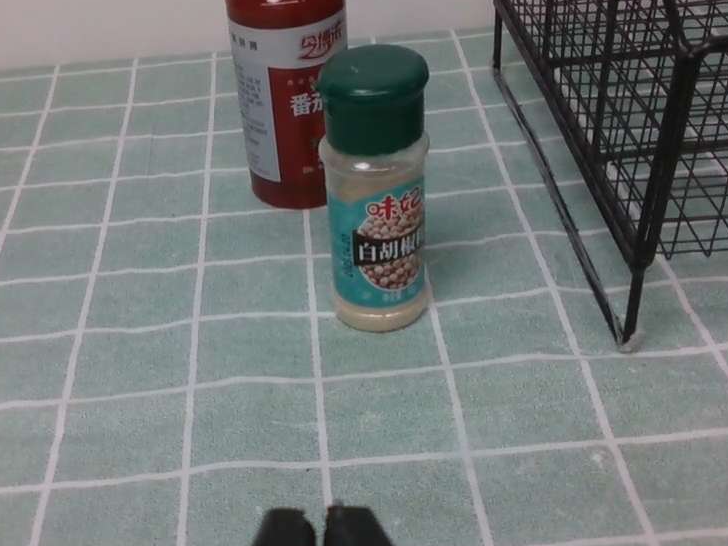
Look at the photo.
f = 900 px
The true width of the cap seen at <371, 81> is 3 cm.
